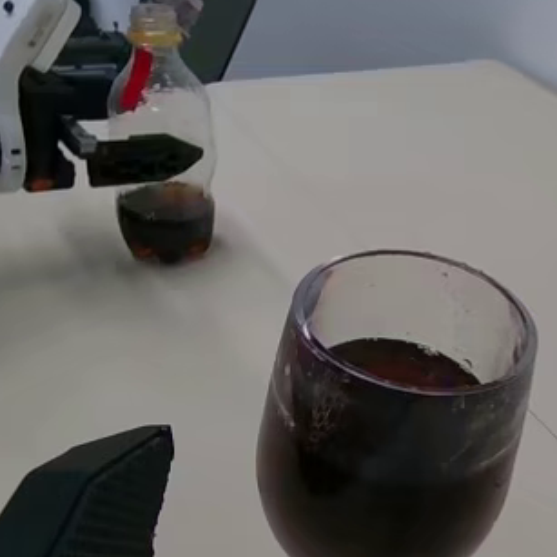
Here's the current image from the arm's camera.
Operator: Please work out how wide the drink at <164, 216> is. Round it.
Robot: 0.06 m
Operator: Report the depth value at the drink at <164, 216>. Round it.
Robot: 0.44 m
